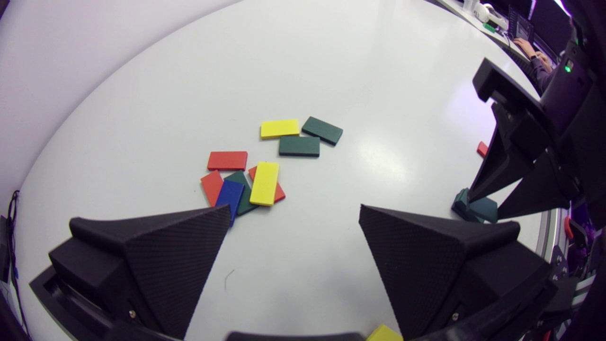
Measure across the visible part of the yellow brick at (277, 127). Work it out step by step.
Real size ≈ 4.1 cm
Edge pixels: (261, 130), (298, 125)
Size in the image = sqrt((298 - 261)^2 + (130 - 125)^2) = 37 px
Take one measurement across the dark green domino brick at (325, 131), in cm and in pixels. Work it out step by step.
Real size ≈ 4.1 cm
Edge pixels: (305, 122), (339, 138)
Size in the image = sqrt((339 - 305)^2 + (138 - 122)^2) = 38 px
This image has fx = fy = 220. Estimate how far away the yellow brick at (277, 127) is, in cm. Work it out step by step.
Distance from the camera = focal length * real size / size in the image = 220 * 4.1 / 37 = 24.4 cm
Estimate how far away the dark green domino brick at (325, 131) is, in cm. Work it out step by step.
Distance from the camera = focal length * real size / size in the image = 220 * 4.1 / 38 = 23.7 cm
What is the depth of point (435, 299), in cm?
4.5
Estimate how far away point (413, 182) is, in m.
0.20
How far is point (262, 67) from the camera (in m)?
0.31
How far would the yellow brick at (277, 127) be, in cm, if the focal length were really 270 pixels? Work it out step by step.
Distance from the camera = focal length * real size / size in the image = 270 * 4.1 / 37 = 29.9 cm
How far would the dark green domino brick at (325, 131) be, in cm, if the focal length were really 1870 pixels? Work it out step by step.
Distance from the camera = focal length * real size / size in the image = 1870 * 4.1 / 38 = 201.8 cm
